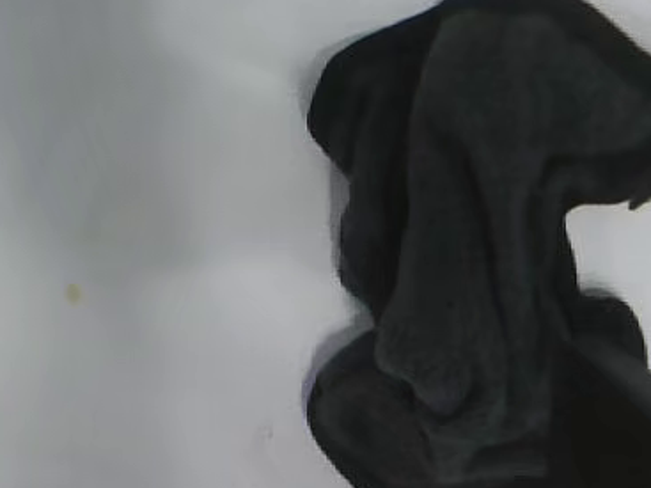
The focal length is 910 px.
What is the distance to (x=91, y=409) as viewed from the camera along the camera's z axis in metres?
0.295

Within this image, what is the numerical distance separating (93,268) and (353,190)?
0.307 ft

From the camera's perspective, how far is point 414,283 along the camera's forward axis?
23.1 cm

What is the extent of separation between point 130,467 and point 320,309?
0.083 m

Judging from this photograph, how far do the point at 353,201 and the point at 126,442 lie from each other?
0.112 m

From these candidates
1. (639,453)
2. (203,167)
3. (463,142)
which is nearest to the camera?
(639,453)

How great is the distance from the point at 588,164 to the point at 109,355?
0.511 ft

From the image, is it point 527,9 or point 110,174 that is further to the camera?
point 110,174

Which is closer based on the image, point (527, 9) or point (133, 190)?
point (527, 9)

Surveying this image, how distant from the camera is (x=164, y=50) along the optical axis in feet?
0.899

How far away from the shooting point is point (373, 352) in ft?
0.844

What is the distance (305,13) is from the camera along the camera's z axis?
0.862 feet

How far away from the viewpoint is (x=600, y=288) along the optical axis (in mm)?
252

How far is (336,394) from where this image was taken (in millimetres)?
260

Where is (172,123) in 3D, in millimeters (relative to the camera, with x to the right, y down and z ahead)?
(-47, -37, 276)

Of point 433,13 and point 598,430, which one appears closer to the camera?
point 598,430

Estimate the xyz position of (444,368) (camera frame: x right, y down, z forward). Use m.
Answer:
(0.028, 0.029, 0.223)

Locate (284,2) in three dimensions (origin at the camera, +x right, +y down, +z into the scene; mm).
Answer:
(-12, -71, 264)

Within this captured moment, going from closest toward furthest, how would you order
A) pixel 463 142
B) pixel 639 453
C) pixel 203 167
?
pixel 639 453 → pixel 463 142 → pixel 203 167

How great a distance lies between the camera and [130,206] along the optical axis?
11.13 inches

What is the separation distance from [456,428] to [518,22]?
0.334 feet

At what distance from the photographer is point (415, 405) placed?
0.241 metres

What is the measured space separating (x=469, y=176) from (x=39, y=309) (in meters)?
0.149
